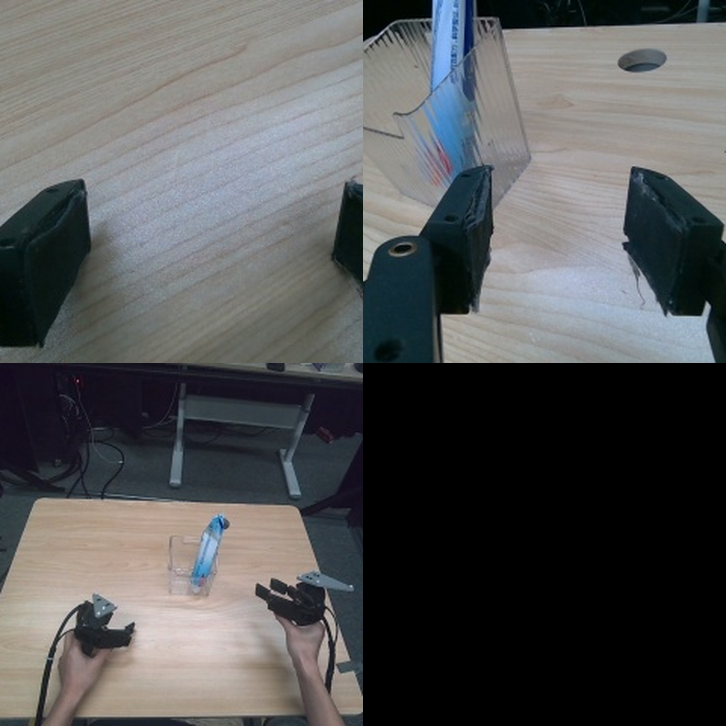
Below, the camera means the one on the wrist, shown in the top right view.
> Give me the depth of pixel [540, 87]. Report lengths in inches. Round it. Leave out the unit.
14
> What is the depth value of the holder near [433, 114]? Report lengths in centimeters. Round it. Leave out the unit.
18
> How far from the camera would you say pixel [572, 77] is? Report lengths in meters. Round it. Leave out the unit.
0.36
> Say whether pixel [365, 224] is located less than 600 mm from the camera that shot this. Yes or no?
Yes.
